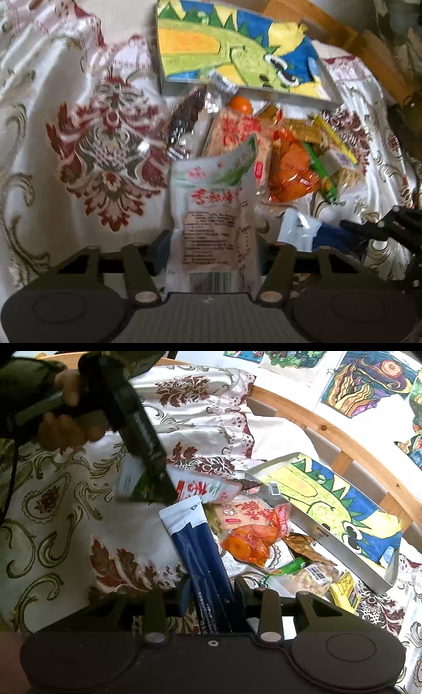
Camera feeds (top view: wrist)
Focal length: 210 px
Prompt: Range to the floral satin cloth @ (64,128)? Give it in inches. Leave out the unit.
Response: 6.9

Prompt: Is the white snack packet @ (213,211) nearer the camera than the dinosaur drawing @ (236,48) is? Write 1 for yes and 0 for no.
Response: 1

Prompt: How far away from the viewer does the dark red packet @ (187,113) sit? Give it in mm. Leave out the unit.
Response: 222

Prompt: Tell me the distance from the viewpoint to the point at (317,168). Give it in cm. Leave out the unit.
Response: 24.8

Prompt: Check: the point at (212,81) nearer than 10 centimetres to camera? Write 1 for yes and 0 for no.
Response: 0

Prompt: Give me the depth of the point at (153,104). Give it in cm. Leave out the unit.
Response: 23.4

